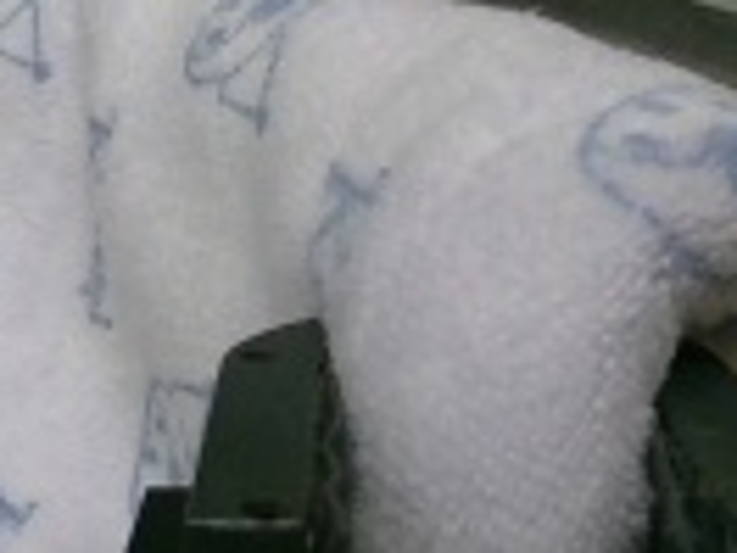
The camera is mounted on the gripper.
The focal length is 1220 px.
The depth at the spot at pixel <522, 170> is 9 centimeters.
The depth at the spot at pixel <13, 170> is 16 centimeters.
The depth at the spot at pixel <661, 2> is 146 centimeters.
The depth at the spot at pixel <432, 488> is 8 centimeters.
